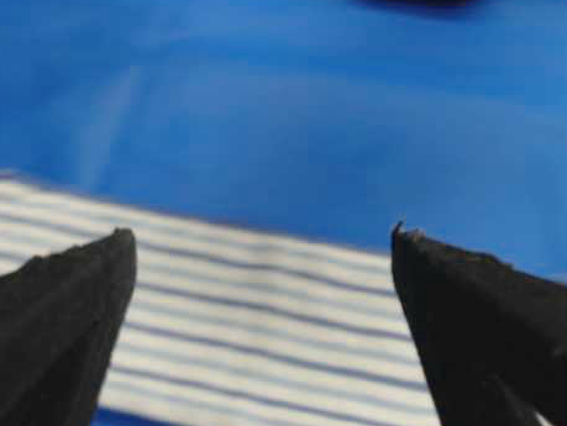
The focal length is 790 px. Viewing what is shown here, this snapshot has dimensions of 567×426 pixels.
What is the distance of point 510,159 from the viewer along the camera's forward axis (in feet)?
1.714

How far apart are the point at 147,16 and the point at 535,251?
327 millimetres

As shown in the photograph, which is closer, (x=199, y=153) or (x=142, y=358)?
(x=142, y=358)

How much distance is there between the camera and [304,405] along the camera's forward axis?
15.07 inches

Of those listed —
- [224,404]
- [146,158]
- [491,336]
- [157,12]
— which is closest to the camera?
[491,336]

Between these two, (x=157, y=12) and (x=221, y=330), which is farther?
(x=157, y=12)

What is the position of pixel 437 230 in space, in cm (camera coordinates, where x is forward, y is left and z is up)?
(47.6, -9.2, -1.0)

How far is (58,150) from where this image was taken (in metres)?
0.495

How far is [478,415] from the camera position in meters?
0.129

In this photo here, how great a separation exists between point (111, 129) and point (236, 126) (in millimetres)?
82

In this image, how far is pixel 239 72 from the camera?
1.832 ft

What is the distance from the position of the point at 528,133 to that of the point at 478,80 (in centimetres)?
5.8

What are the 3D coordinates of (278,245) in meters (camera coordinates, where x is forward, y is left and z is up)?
(0.454, 0.003, -0.019)

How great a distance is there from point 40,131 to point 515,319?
1.475ft

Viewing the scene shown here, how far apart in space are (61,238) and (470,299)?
14.16 inches

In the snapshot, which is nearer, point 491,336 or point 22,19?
point 491,336

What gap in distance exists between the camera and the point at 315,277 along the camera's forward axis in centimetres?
43.8

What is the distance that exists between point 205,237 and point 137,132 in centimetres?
10.1

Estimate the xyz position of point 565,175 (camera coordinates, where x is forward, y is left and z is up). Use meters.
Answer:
(0.516, -0.180, 0.024)

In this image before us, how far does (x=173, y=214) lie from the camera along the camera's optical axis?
46.5 centimetres

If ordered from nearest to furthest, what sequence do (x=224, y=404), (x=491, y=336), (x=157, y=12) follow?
(x=491, y=336) → (x=224, y=404) → (x=157, y=12)

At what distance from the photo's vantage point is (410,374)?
15.73 inches

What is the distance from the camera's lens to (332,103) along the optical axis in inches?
21.49
